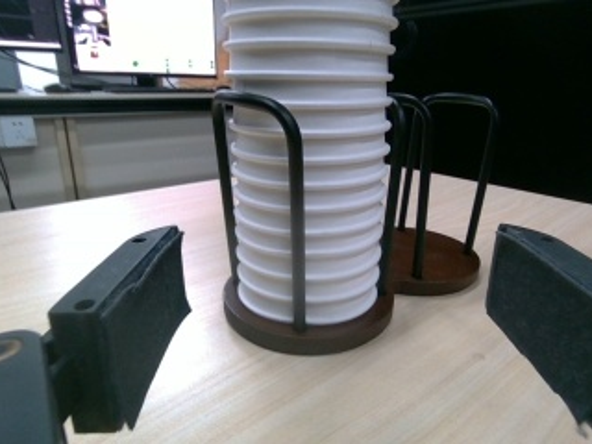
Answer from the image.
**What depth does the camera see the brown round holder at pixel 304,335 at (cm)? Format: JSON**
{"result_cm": 21.2}

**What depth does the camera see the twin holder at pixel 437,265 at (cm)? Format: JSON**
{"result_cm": 29.8}

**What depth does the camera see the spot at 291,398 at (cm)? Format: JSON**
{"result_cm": 18.5}

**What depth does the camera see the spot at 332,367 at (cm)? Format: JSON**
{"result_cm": 20.5}

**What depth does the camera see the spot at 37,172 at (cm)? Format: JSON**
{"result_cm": 127.9}

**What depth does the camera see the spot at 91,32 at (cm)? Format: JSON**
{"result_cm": 153.6}

